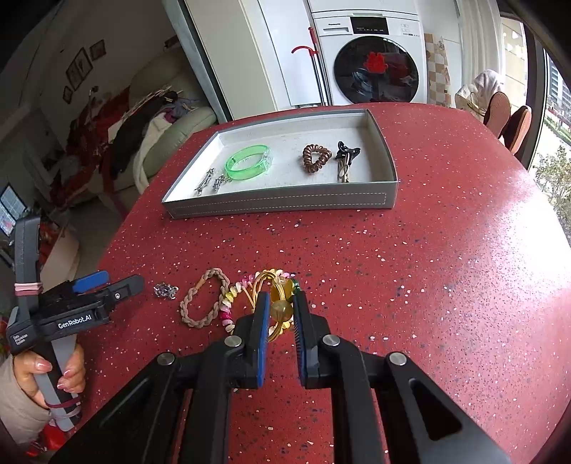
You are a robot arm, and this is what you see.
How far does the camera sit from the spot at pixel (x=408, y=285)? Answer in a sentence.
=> The spot at pixel (x=408, y=285) lies at roughly 15.7cm from the camera.
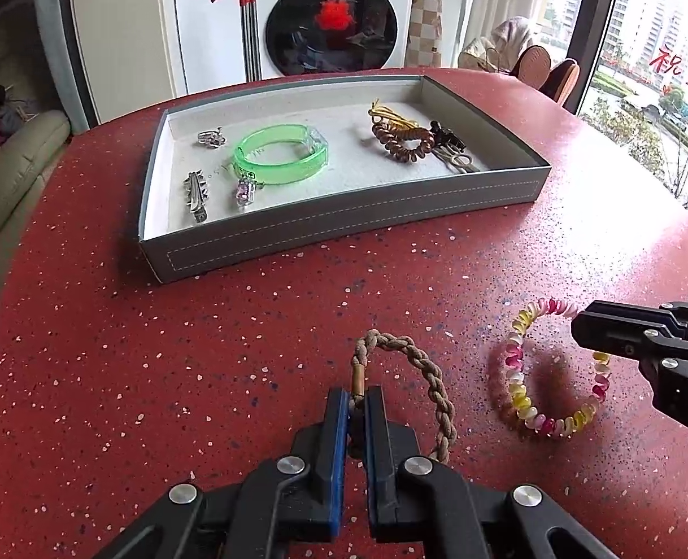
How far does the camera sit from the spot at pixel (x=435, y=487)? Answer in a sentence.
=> The spot at pixel (x=435, y=487) lies at roughly 6.4cm from the camera.
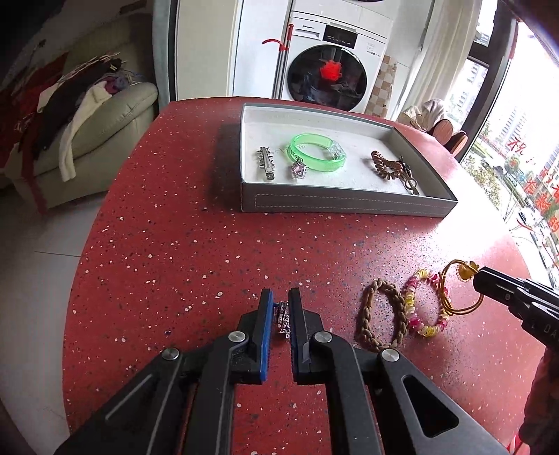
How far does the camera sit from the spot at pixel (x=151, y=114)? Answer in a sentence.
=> The spot at pixel (x=151, y=114) lies at roughly 79.0cm from the camera.
